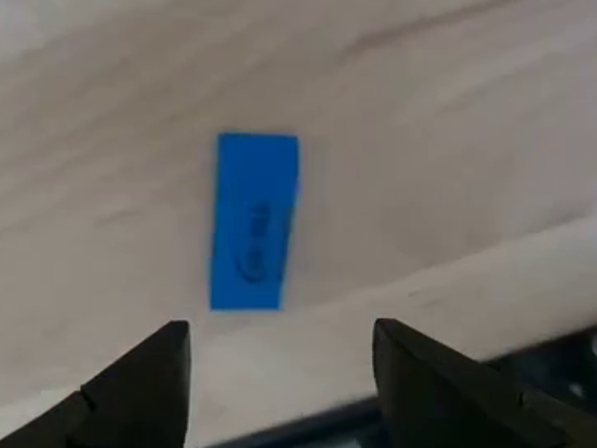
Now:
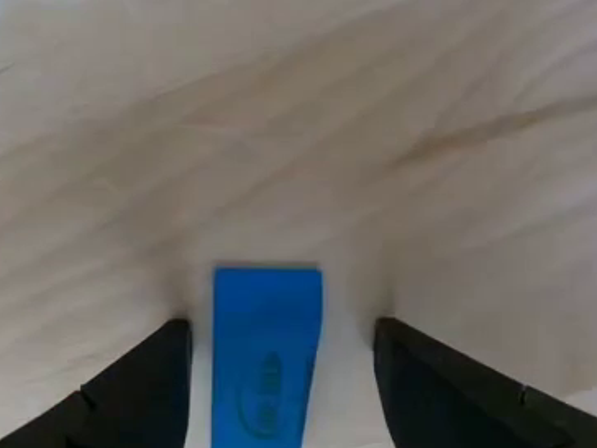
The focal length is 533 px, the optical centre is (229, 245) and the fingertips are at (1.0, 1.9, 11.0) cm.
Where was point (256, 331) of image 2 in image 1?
[249, 187]
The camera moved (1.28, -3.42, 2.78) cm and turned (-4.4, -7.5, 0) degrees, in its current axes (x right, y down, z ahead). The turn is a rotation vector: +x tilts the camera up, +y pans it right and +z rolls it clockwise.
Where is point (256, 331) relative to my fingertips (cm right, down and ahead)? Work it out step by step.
Match in image 1: (249, 187)
Lens distortion: small
Corrected for the turn = (249, 187) rotated by (4.4, 7.5, 0) degrees = (320, 144)
Parallax in y = 144 - 331 = -187 px
Pixels from centre = 144 - 245 = -101 px
Depth = (focal length × move down - pixels from centre × move ahead) / parallax = (533 × (-3.42) - (-101) × 2.78) / (-187) = (-1822.86 - (-280.78)) / (-187) = -1542.08 / (-187) = 8.2 cm
Right of the camera = (x - centre x) × depth / focal length = (256 - 229) × 8.2 / 533 = 0.4 cm
Down from the camera = (y - centre y) × depth / focal length = (331 - 245) × 8.2 / 533 = 1.3 cm
Offset = (right, down, depth) - fingertips = (0.4, 1.3, 8.2) - (1.0, 1.9, 11.0) = (-0.6, -0.6, -2.8) cm
Between the fingers? maybe
